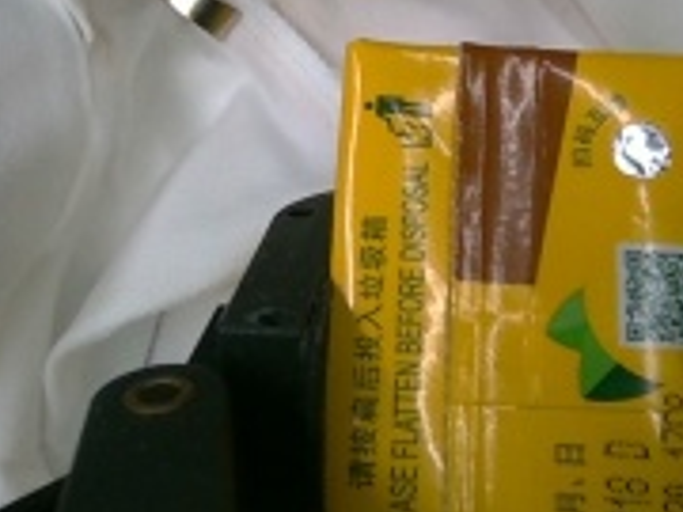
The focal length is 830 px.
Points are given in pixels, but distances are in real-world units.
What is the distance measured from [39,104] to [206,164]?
0.037 m

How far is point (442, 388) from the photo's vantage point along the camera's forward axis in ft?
0.217

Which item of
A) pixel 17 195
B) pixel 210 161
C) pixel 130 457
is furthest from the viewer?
pixel 210 161

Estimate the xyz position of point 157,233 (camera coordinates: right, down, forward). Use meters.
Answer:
(-0.036, -0.005, 0.169)

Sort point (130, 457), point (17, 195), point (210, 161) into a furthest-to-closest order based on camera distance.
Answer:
1. point (210, 161)
2. point (17, 195)
3. point (130, 457)

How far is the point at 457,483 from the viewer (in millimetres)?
65

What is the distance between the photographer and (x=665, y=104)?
0.068m

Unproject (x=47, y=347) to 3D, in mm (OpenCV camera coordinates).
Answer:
(-57, 17, 170)

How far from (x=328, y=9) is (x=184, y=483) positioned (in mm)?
151

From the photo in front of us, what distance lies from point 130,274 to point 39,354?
0.079 feet

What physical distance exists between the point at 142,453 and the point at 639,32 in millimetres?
159

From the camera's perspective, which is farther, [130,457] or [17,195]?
[17,195]

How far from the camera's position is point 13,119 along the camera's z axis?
0.147 m

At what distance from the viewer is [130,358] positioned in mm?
186

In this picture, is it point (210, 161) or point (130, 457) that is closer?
point (130, 457)

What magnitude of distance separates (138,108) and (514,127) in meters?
0.134

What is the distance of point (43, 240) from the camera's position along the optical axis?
16.1 centimetres

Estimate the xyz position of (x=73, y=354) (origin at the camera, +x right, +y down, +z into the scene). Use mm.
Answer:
(-52, 19, 170)

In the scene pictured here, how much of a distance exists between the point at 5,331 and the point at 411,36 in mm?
104

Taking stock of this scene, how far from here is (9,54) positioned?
0.488 feet

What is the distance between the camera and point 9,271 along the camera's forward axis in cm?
15.5

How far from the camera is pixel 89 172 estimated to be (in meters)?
0.169
